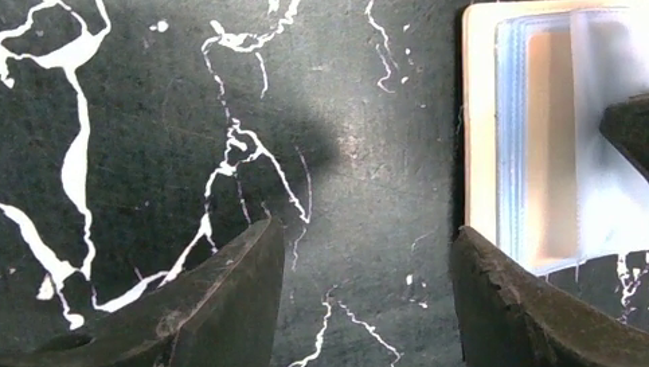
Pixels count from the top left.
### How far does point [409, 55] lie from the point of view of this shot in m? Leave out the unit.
0.186

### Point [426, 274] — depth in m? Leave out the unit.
0.213

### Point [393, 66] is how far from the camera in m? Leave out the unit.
0.185

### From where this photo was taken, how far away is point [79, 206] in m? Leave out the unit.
0.172

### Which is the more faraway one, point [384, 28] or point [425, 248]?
point [425, 248]

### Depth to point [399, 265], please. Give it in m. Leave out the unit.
0.208

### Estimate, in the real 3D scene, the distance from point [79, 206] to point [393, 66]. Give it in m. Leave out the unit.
0.103

